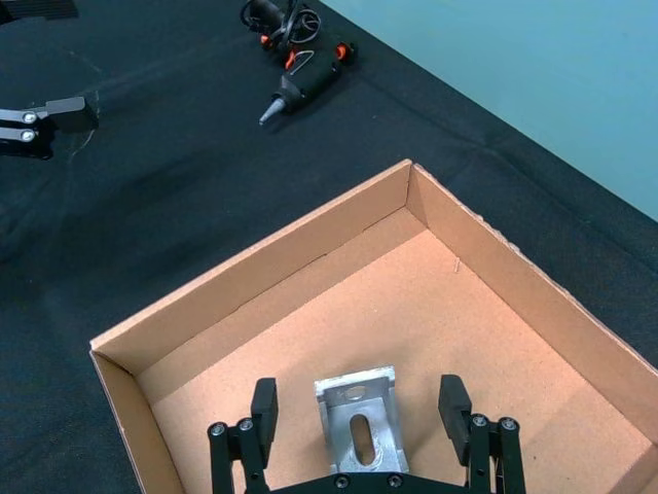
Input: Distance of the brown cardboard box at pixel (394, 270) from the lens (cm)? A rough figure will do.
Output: Around 25 cm.
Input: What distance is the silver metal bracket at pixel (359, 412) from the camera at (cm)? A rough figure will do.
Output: Around 20 cm.
